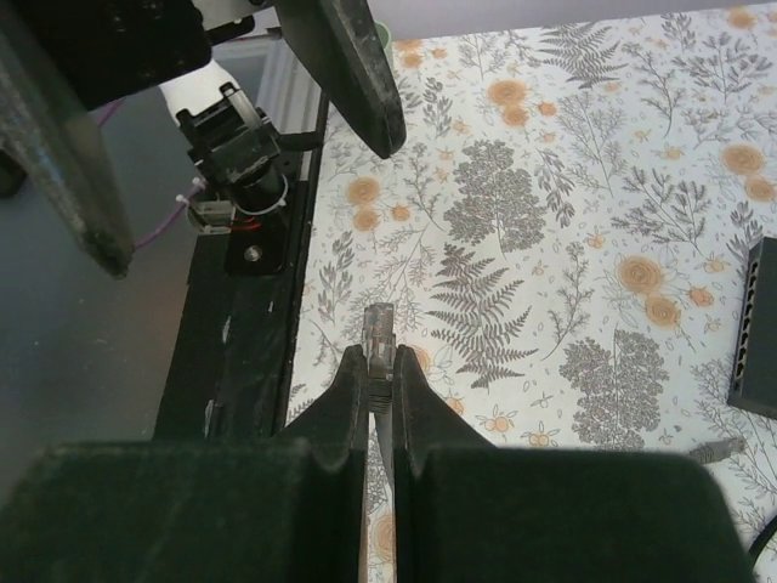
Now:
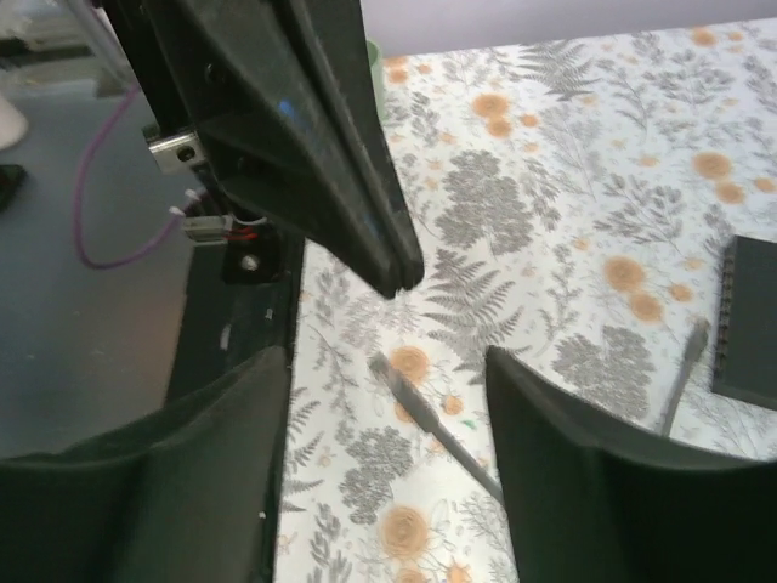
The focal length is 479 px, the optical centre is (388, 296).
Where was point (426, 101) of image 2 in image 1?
[440, 87]
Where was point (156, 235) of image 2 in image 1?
[160, 223]
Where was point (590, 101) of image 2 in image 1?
[613, 88]
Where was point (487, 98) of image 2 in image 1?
[504, 85]
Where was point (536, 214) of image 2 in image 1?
[549, 209]
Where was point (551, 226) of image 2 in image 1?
[565, 222]
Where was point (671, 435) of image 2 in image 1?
[683, 449]
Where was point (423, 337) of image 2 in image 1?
[426, 336]
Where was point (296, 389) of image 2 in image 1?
[295, 385]
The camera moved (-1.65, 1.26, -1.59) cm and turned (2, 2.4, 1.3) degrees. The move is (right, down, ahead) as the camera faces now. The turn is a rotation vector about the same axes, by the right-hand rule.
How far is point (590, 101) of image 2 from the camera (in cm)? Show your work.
Match in image 1: (613, 88)
Lens distortion: small
Corrected for the turn = (613, 88) rotated by (-2, -2.4, -1.3) degrees = (582, 106)
Disparity in x = 582 - 590 = -8 px, too small to triangulate
Estimated depth ~ 59.7 cm
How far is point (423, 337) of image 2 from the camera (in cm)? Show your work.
Match in image 1: (426, 336)
Lens distortion: small
Corrected for the turn = (426, 336) rotated by (-2, -2.4, -1.3) degrees = (407, 352)
Disparity in x = 407 - 423 = -16 px
Pixels from centre = 407 - 388 = 19 px
Depth = (focal length * move right - pixels from centre * move ahead) / disparity = (479 * (-1.65) - 19 * (-1.59)) / (-16) = (-790.35 - (-30.21)) / (-16) = -760.14 / (-16) = 47.5 cm
